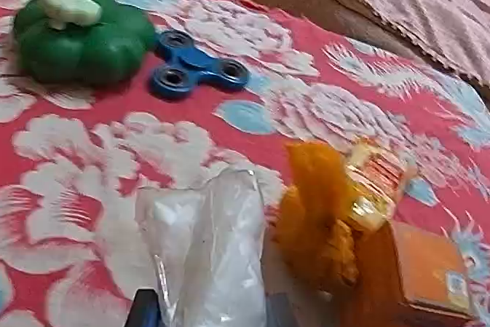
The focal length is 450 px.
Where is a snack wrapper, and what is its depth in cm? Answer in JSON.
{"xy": [377, 174], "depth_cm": 25.0}
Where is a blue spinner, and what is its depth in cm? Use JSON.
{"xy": [199, 72], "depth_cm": 28.8}
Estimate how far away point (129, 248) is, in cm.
19.7
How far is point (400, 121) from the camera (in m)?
0.345
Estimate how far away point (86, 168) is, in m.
0.219
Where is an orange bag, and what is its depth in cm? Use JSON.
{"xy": [315, 218], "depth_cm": 19.4}
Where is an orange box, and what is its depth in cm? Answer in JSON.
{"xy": [410, 298], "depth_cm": 15.8}
